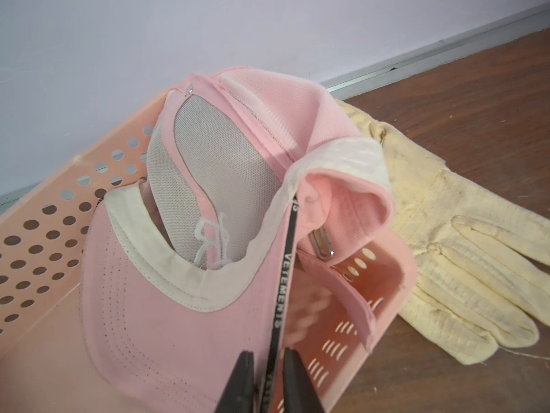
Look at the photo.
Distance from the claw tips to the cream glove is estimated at 19.0cm.
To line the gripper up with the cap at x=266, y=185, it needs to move 0.2cm right.
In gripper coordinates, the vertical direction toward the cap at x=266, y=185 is up.
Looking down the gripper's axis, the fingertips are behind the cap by 7.4cm.
